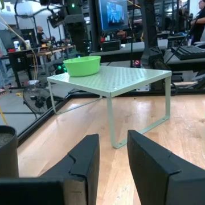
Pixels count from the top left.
* **the bowl at <83, 64> horizontal offset from tool tip (metres; positive means right):** -0.043
* **lens-to-bowl at <83, 64> distance (metres):** 0.534
